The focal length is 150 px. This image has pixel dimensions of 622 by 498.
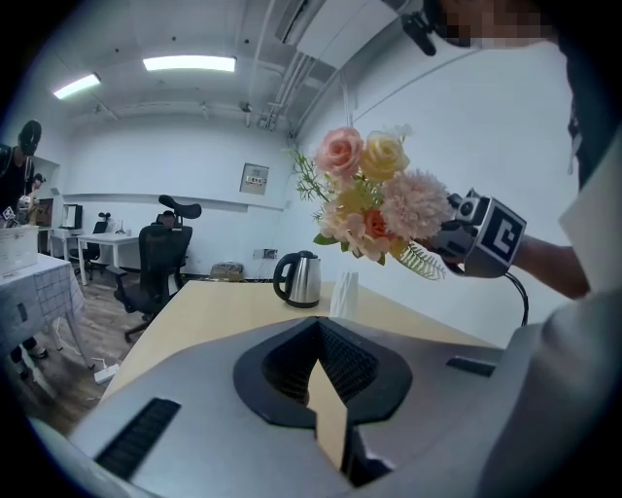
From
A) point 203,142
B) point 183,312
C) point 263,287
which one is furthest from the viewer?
point 203,142

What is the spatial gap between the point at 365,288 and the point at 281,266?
600 millimetres

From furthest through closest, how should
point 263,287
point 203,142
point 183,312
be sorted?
1. point 203,142
2. point 263,287
3. point 183,312

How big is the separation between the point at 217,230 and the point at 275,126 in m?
2.184

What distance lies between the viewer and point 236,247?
2478 mm

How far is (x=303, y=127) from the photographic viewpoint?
7.309 feet

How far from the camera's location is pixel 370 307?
2.025 feet

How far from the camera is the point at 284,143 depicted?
2492 mm

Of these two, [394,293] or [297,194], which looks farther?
[297,194]

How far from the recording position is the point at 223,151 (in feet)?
6.794

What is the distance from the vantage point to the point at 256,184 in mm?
2428

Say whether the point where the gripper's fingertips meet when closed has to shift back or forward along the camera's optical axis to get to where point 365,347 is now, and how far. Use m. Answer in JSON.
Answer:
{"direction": "back", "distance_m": 0.046}

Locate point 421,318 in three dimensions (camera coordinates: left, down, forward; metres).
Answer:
(-0.465, 0.306, 0.518)

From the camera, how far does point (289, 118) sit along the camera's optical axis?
2069mm

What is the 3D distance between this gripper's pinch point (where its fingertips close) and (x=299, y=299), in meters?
0.480

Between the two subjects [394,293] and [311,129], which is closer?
[394,293]

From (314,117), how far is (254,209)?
1856mm

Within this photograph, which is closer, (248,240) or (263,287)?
(263,287)

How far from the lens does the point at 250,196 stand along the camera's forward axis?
2418 mm

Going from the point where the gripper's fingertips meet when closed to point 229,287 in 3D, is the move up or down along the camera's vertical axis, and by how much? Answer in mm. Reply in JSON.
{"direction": "down", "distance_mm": 138}

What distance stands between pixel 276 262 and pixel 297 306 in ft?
7.586

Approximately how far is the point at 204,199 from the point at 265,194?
1094 mm

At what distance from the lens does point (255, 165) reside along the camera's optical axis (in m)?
2.364

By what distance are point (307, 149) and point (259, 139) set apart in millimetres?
1074

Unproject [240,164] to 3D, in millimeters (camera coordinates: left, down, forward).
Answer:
(1298, -1478, 2250)

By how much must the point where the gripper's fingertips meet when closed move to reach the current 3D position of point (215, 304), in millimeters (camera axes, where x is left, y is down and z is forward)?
(375, 159, 359)

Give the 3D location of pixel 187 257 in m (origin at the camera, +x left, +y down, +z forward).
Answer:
(2.251, 0.164, 2.141)
